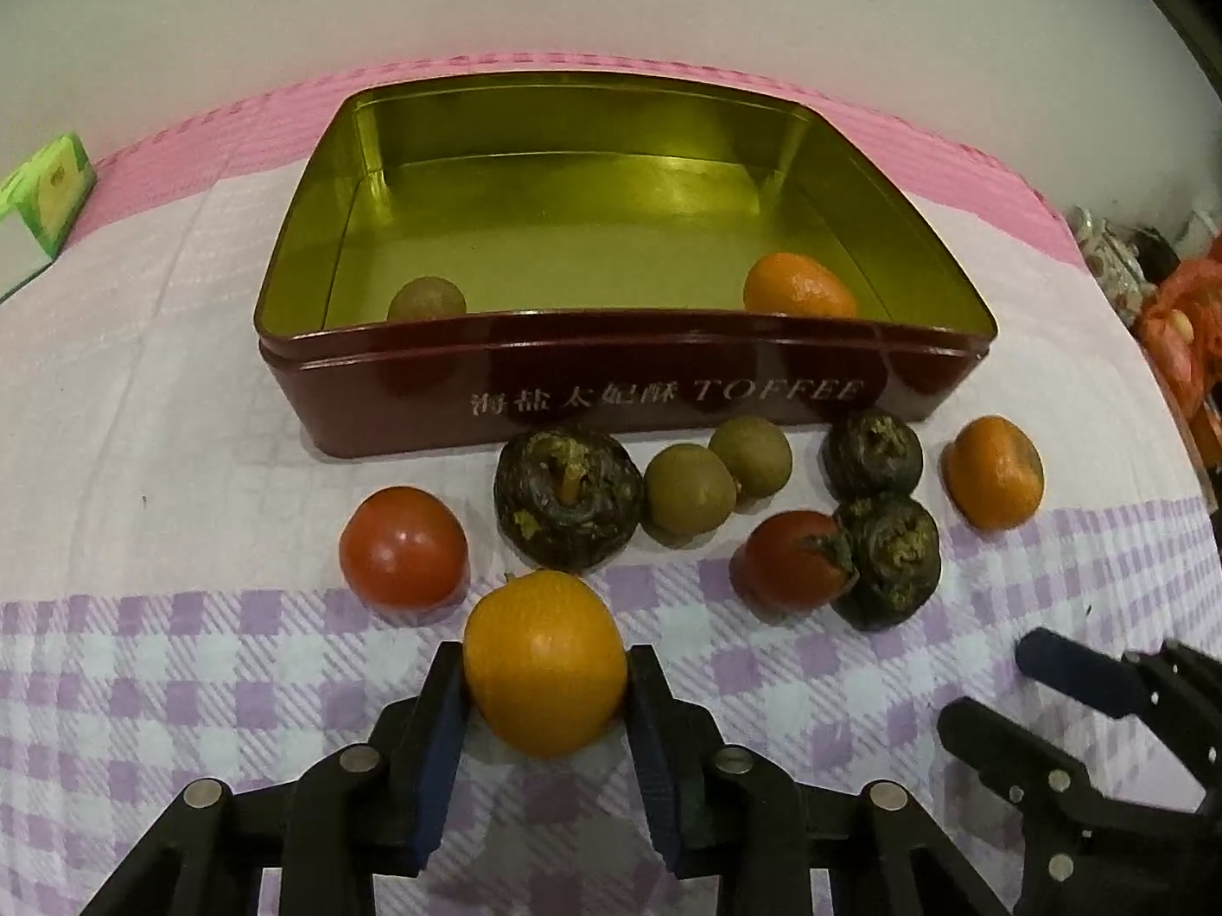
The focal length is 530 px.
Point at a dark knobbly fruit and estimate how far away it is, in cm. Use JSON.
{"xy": [568, 499], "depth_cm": 12.6}
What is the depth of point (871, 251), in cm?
19.1
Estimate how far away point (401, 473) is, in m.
0.152
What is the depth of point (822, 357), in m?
0.130
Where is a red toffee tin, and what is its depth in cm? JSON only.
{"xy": [629, 384], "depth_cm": 13.6}
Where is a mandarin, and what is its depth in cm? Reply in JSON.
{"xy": [992, 472], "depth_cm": 13.2}
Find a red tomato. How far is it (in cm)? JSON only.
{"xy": [401, 547], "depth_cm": 11.7}
